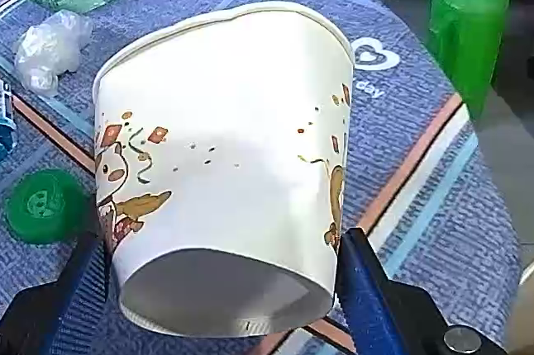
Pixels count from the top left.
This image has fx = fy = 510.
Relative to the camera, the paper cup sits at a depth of 12 cm.
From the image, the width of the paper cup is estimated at 7 cm.
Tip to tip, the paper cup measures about 9 cm.
